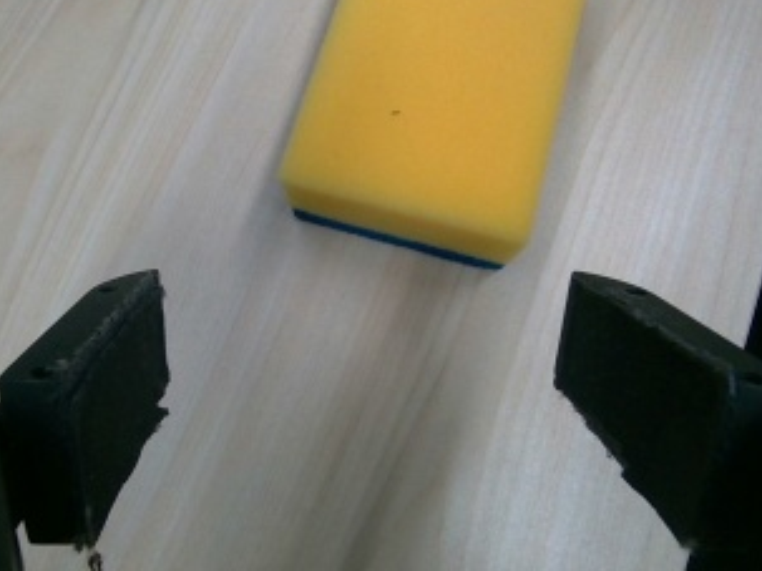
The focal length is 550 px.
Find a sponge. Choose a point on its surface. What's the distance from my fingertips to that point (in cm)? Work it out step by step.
Where the fingertips would meet: pixel (361, 305), depth ≈ 11.4 cm
Sponge: pixel (441, 99), depth ≈ 15.1 cm
Ahead = object depth - fingertip depth = 15.1 - 11.4 = 3.7 cm
Right of the fingertips ≈ 2.5 cm
Down from the fingertips ≈ -5.5 cm
Distance = √(ahead² + right² + down²) = √(3.7² + 2.5² + (-5.5)²) = 7.1 cm
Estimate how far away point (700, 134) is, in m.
0.17
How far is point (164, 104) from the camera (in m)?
0.20
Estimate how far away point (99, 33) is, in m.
0.21
